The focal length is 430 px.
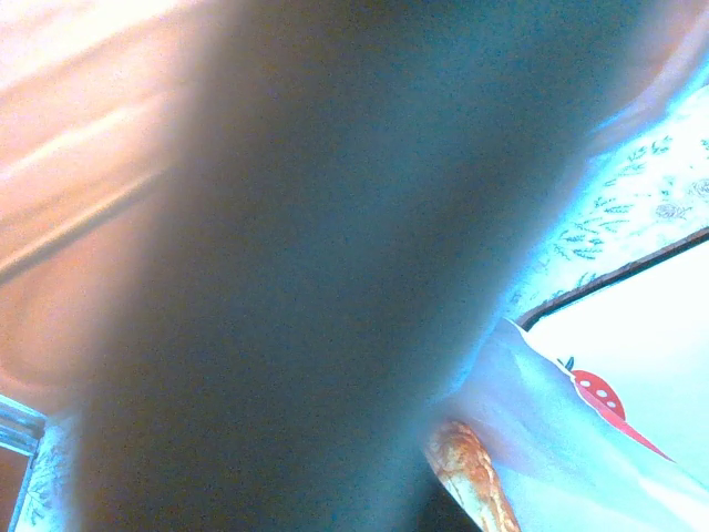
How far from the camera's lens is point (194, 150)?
0.414 meters

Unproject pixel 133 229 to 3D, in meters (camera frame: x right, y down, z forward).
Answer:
(-0.231, -0.037, 0.449)

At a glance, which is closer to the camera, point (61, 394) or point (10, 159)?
point (10, 159)

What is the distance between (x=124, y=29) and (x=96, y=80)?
49mm

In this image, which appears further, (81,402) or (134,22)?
(81,402)

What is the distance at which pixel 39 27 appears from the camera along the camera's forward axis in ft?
1.074

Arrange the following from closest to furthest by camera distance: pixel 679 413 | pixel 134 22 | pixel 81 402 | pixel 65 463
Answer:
1. pixel 679 413
2. pixel 134 22
3. pixel 65 463
4. pixel 81 402

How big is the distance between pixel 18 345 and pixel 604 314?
2.018ft

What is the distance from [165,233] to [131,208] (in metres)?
0.042

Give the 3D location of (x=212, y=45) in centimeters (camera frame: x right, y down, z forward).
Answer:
(-12.1, -18.5, 36.3)

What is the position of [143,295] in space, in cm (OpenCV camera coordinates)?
(-24.6, 3.5, 49.9)

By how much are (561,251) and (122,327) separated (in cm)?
49.7

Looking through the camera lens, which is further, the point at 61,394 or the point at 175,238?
the point at 61,394

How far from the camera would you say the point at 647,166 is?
41.3cm

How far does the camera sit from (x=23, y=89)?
349mm

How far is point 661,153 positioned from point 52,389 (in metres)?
0.757

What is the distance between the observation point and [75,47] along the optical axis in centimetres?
34.0

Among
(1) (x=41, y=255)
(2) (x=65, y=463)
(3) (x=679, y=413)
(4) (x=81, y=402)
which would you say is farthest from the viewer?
(4) (x=81, y=402)

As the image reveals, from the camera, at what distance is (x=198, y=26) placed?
0.351 meters

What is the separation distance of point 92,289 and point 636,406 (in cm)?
52.4

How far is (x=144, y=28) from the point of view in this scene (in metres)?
0.344

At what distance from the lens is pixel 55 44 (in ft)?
1.104

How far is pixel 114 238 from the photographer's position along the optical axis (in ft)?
1.475
